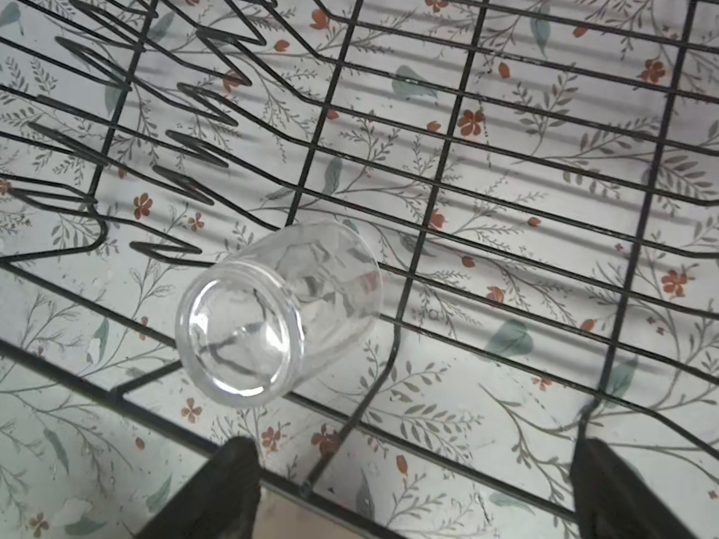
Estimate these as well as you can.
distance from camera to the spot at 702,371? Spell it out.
Twenty-one centimetres
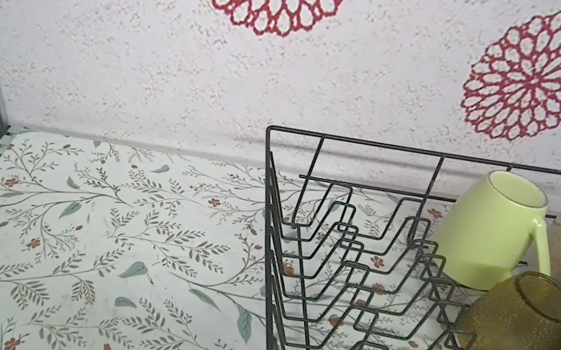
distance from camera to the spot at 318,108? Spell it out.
Sixty-one centimetres
